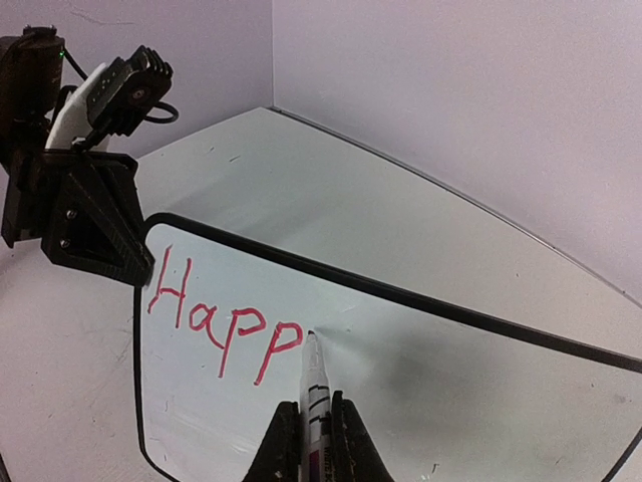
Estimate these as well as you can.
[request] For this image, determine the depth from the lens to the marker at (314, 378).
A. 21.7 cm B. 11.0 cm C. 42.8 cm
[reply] B.
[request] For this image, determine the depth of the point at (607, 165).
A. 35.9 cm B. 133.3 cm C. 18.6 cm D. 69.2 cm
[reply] A.
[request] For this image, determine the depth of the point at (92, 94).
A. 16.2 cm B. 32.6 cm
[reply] A.
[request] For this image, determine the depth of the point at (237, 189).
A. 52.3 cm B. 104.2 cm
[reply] A.
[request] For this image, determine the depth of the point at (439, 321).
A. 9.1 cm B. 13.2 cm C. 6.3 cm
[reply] B.
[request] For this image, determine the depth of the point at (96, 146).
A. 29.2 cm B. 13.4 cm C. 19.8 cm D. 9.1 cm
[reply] C.
